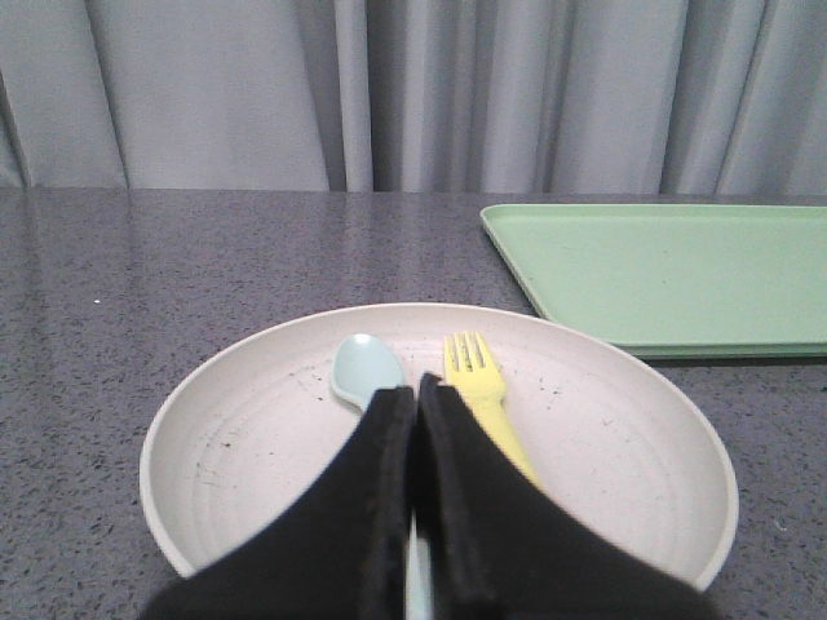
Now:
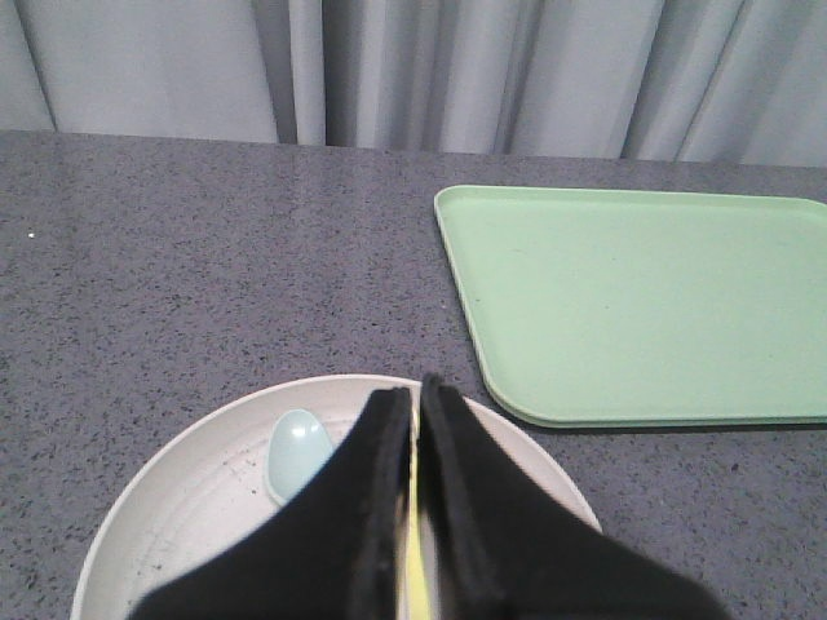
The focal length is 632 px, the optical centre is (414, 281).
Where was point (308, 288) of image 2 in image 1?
[363, 275]
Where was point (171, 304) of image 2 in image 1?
[234, 285]
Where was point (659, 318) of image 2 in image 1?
[720, 286]
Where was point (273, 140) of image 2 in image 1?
[325, 187]
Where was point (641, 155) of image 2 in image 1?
[679, 190]
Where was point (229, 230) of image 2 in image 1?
[287, 241]
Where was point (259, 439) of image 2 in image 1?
[323, 360]
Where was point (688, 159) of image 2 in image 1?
[726, 192]
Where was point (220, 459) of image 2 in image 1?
[286, 371]
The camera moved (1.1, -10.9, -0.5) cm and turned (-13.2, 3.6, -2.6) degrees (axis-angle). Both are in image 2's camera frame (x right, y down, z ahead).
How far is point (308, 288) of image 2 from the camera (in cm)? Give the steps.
Same point in image 1: (363, 275)
Lens distortion: small
Corrected for the turn = (363, 275) rotated by (13.2, -3.6, 2.6) degrees = (324, 122)
Shift in y = 122 − 288 = -166 px
Pixels from centre = 122 − 281 = -159 px
Depth = (focal length × move down − pixels from centre × move ahead) / shift = (632 × (-10.9) − (-159) × (-0.5)) / (-166) = (-6888.8 − 79.5) / (-166) = -6968.3 / (-166) = 42.0 cm
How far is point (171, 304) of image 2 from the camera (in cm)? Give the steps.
Same point in image 1: (234, 285)
Lens distortion: small
Corrected for the turn = (234, 285) rotated by (13.2, -3.6, 2.6) degrees = (188, 126)
Shift in y = 126 − 304 = -178 px
Pixels from centre = 126 − 281 = -155 px
Depth = (focal length × move down − pixels from centre × move ahead) / shift = (632 × (-10.9) − (-155) × (-0.5)) / (-178) = (-6888.8 − 77.5) / (-178) = -6966.3 / (-178) = 39.1 cm
